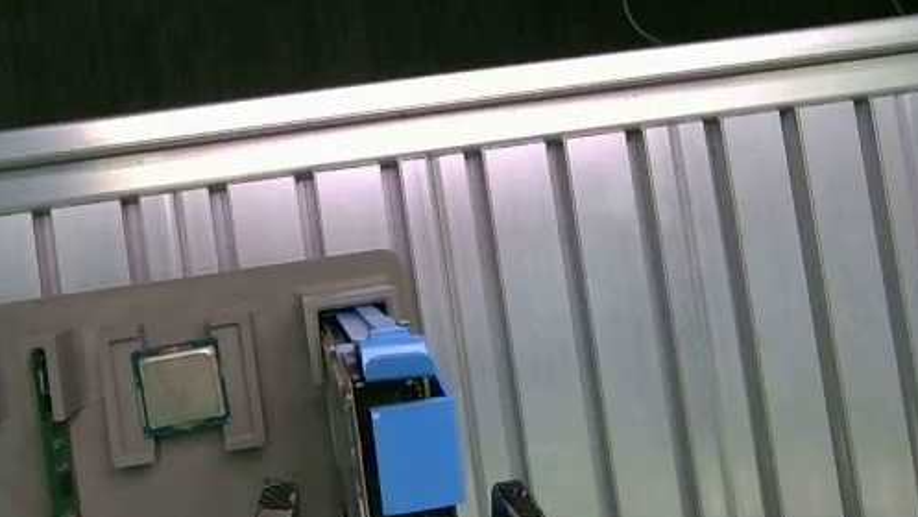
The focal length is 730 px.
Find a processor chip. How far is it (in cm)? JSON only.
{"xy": [180, 379], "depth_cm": 30.6}
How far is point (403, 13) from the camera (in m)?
1.147
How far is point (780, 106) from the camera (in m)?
0.354
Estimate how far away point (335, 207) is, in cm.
33.5
